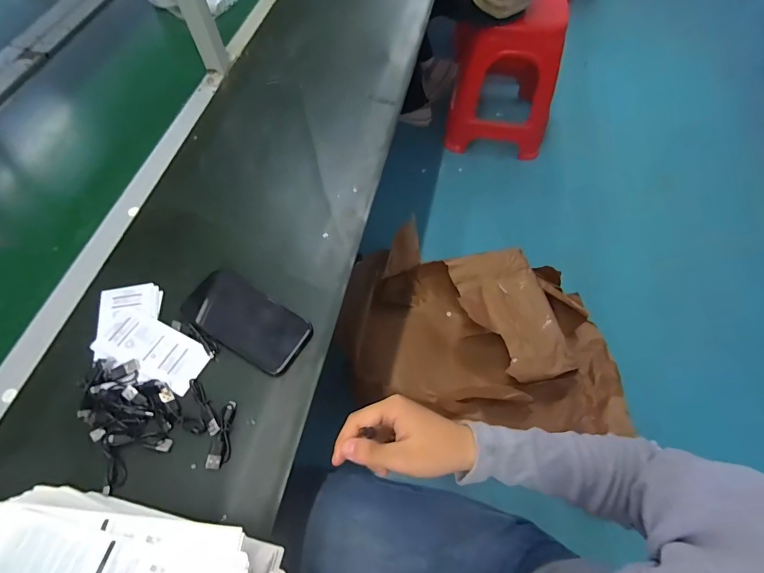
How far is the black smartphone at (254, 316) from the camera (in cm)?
46.7
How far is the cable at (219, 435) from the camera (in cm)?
40.7
